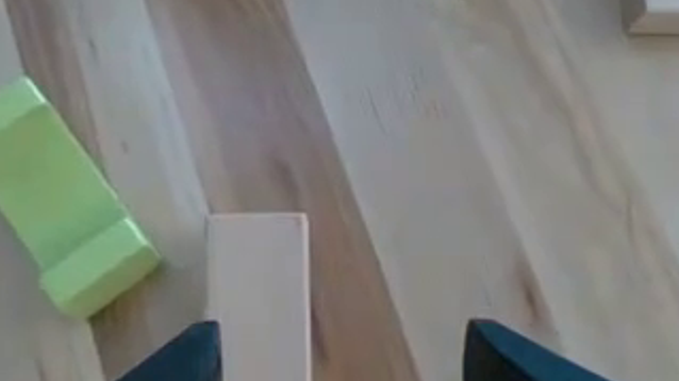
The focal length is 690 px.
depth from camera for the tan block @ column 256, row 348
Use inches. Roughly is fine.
7 in
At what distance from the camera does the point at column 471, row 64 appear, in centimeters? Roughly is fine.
23 cm
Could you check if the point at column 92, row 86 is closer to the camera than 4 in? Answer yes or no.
No
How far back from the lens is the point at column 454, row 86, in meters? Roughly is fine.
0.23 m
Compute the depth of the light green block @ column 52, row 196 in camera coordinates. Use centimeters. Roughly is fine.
19 cm
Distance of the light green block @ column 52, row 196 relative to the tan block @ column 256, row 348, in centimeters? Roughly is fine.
7 cm
